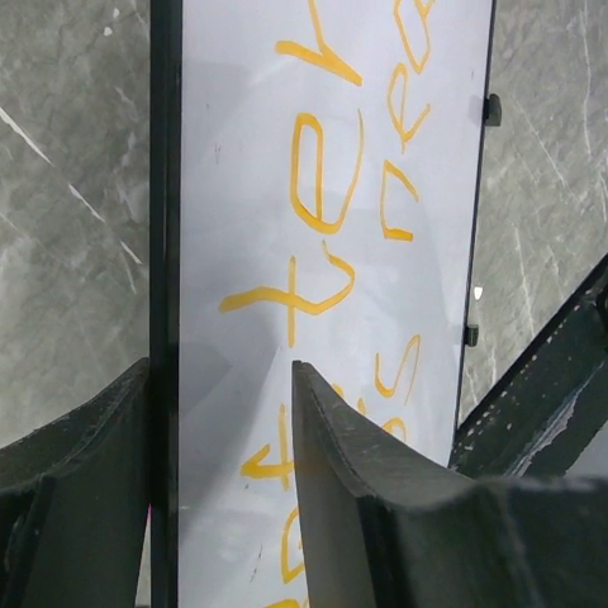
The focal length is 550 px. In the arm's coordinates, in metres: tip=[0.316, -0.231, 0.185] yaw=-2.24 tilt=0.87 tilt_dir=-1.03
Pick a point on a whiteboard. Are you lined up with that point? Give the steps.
Whiteboard: pixel (336, 85)
Where the gripper would land, going straight down: (222, 368)
Gap right in the image ≈ 0.046 m
Gap up in the image ≈ 0.089 m
Image right, in the arm's axes = (cos(yaw), sin(yaw)) = (cos(-2.24), sin(-2.24)) = (-0.620, -0.784)
Image up, in the arm's axes = (-sin(yaw), cos(yaw)) = (0.784, -0.620)
Move = gap right * image right + gap up * image up = 0.046 * (-0.620, -0.784) + 0.089 * (0.784, -0.620) = (0.041, -0.091) m
Goal = tip + move = (0.316, -0.231) + (0.041, -0.091) = (0.357, -0.322) m
Length of the move = sqrt(0.041^2 + (-0.091)^2) = 0.100 m
Lined up (within 0.02 m)? 0.100 >= 0.02, so no
